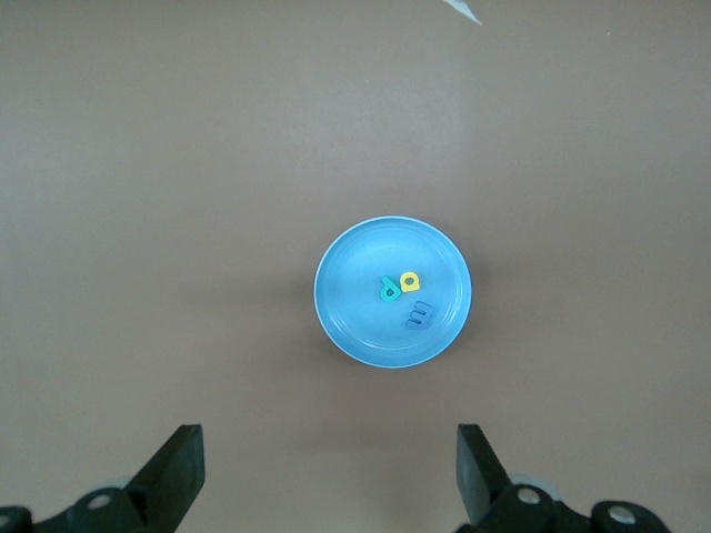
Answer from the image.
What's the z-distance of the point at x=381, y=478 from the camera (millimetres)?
approx. 610 millimetres
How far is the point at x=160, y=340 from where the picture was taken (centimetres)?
approx. 59.2 centimetres
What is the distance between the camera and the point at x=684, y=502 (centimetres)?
approx. 59.4 centimetres
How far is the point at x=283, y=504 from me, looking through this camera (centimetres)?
approx. 62.5 centimetres
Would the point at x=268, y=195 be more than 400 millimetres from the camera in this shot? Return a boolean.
true
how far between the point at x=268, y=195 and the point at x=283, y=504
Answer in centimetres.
approx. 44.4 centimetres
